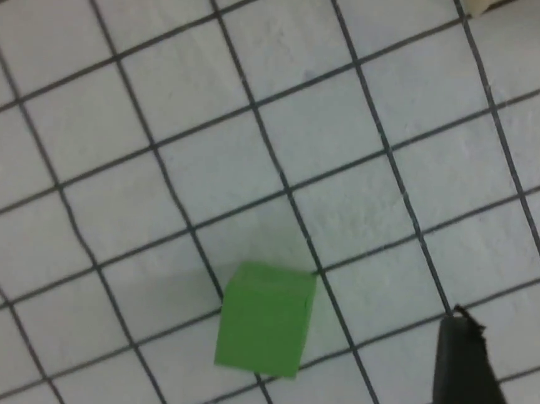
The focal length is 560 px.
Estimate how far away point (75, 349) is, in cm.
27.4
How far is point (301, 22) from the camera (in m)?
0.243
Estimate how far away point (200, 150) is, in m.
0.254
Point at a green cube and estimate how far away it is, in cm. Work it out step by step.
Pixel: (270, 293)
Edges: (254, 371), (274, 267)
Size in the image = √((274 - 254)² + (371 - 267)²) = 106 px
Real size ≈ 4.6 cm
Distance from the camera = focal length · real size / size in the image = 560 · 4.6 / 106 = 24.3 cm
